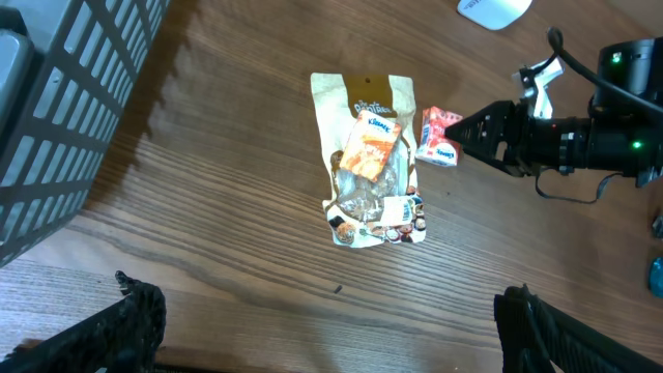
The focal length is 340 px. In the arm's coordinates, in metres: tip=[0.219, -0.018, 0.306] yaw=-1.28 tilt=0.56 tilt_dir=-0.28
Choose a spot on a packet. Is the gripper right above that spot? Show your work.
Packet: pixel (374, 207)
Where the gripper would land: (244, 216)
Gap right in the image ≈ 0.159 m
Gap up in the image ≈ 0.010 m
Image right, in the arm's axes = (cos(yaw), sin(yaw)) = (cos(-1.28), sin(-1.28)) = (0.287, -0.958)
Image up, in the arm's axes = (-sin(yaw), cos(yaw)) = (0.958, 0.287)
Move = gap right × image right + gap up × image up = 0.159 × (0.287, -0.958) + 0.010 × (0.958, 0.287) = (0.055, -0.149) m
Goal = tip + move = (0.219, -0.018) + (0.055, -0.149) = (0.274, -0.167) m
Distance to move = √(0.055² + (-0.149)²) = 0.159 m
Lined up (within 0.02 m)? 0.159 ≥ 0.02, so no
